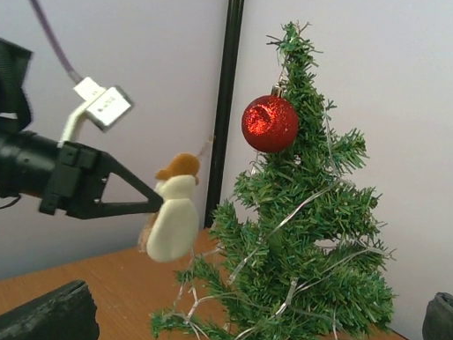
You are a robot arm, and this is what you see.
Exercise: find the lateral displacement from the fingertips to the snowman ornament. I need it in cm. 9.9 centimetres to the left
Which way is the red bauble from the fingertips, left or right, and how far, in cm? 0.6 centimetres to the right
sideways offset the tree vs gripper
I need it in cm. 3.3 centimetres to the right
